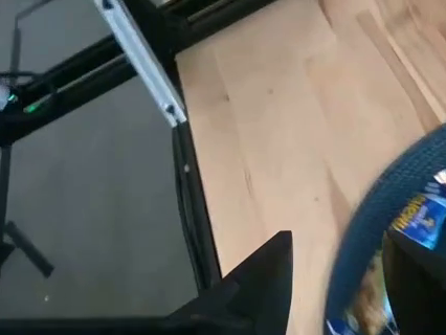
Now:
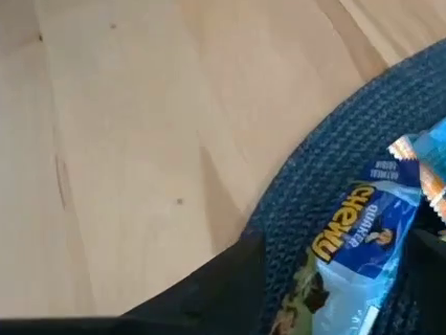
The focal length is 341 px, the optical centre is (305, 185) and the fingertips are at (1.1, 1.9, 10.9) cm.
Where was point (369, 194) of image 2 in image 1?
[422, 200]
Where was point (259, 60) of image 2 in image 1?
[359, 115]
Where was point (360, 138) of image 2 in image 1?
[421, 168]
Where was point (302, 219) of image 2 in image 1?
[385, 212]
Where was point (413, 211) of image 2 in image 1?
out of view
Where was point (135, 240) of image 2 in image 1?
[292, 219]
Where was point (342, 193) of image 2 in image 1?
[409, 198]
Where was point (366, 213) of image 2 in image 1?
[421, 210]
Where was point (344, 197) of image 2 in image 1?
[409, 201]
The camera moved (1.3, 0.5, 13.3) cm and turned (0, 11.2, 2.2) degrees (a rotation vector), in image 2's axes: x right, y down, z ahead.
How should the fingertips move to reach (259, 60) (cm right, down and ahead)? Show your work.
Match in image 1: (359, 115)
Lens distortion: small
Without the rotation = (359, 115) rotated by (0, -11.2, -2.2) degrees = (289, 115)
Parallax in y = 115 - 60 = 55 px
Pixels from centre = 115 - 185 = -70 px
Depth = (focal length * move down - pixels from centre * move ahead) / parallax = (341 * 0.5 - (-70) * 13.3) / 55 = (170.5 - (-931)) / 55 = 1101.5 / 55 = 20.0 cm
Right of the camera = (x - centre x) * depth / focal length = (259 - 305) * 20.0 / 341 = -2.7 cm
Down from the camera = (y - centre y) * depth / focal length = (60 - 185) * 20.0 / 341 = -7.3 cm
From the fingertips = (right, down, depth) - fingertips = (-2.7, -7.3, 20.0) - (1.1, 1.9, 10.9) = (-3.8, -9.2, 9.1) cm
Between the fingers? no
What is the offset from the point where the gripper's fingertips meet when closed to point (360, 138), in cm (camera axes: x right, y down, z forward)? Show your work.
Match in image 1: (421, 168)
Lens distortion: small
Without the rotation = (421, 168) rotated by (0, -11.2, -2.2) degrees = (350, 166)
Parallax in y = 166 - 138 = 28 px
Pixels from centre = 166 - 185 = -19 px
Depth = (focal length * move down - pixels from centre * move ahead) / parallax = (341 * 0.5 - (-19) * 13.3) / 28 = (170.5 - (-252.7)) / 28 = 423.2 / 28 = 15.1 cm
Right of the camera = (x - centre x) * depth / focal length = (360 - 305) * 15.1 / 341 = 2.4 cm
Down from the camera = (y - centre y) * depth / focal length = (138 - 185) * 15.1 / 341 = -2.1 cm
From the fingertips = (right, down, depth) - fingertips = (2.4, -2.1, 15.1) - (1.1, 1.9, 10.9) = (1.3, -4.0, 4.2) cm
Between the fingers? no
